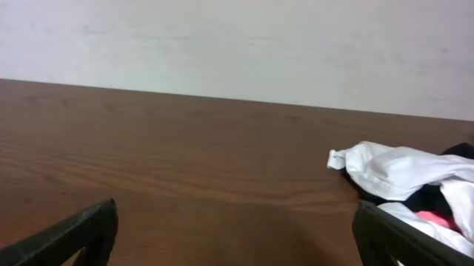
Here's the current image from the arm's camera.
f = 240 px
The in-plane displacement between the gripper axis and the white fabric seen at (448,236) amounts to 24.4 cm to the right and 15.2 cm down.
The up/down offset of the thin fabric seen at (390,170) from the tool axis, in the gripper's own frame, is 9.7 cm down.
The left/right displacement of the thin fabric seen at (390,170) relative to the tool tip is 19.5 cm to the right.
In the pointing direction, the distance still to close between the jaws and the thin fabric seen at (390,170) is 18.2 cm.
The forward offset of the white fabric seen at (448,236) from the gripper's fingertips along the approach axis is 12.9 cm.
